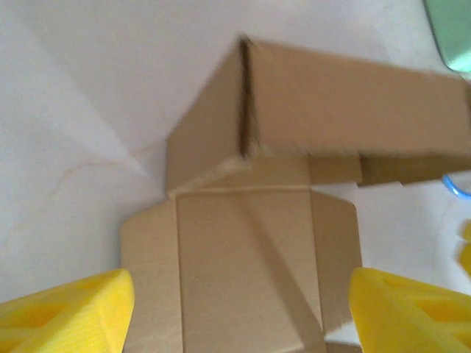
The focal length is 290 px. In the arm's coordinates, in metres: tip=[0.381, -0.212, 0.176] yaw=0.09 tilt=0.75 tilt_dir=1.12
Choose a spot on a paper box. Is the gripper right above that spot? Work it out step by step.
Paper box: at (241, 264)
Going straight down, the gripper lands at: (156, 251)
Error right in the picture ≈ 0.075 m
Error up in the picture ≈ -0.014 m
Picture right, in the arm's axes = (cos(yaw), sin(yaw)) = (cos(0.09), sin(0.09)) = (0.996, 0.090)
Picture up, in the arm's axes = (-sin(yaw), cos(yaw)) = (-0.090, 0.996)
Move = error right · picture right + error up · picture up = 0.075 · (0.996, 0.090) + (-0.014) · (-0.090, 0.996) = (0.076, -0.007) m
Goal = tip + move = (0.381, -0.212) + (0.076, -0.007) = (0.457, -0.219) m
Distance to move = √(0.076² + (-0.007)²) = 0.076 m
Lined up (within 0.02 m)? 0.076 ≥ 0.02, so no
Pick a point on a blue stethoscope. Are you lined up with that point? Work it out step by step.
Blue stethoscope: at (460, 193)
Going straight down, the gripper lands at: (156, 251)
Error right in the picture ≈ 0.411 m
Error up in the picture ≈ 0.062 m
Picture right, in the arm's axes = (cos(yaw), sin(yaw)) = (cos(0.09), sin(0.09)) = (0.996, 0.090)
Picture up, in the arm's axes = (-sin(yaw), cos(yaw)) = (-0.090, 0.996)
Move = error right · picture right + error up · picture up = 0.411 · (0.996, 0.090) + 0.062 · (-0.090, 0.996) = (0.404, 0.099) m
Goal = tip + move = (0.381, -0.212) + (0.404, 0.099) = (0.785, -0.113) m
Distance to move = √(0.404² + 0.099²) = 0.416 m
Lined up (within 0.02 m)? 0.416 ≥ 0.02, so no
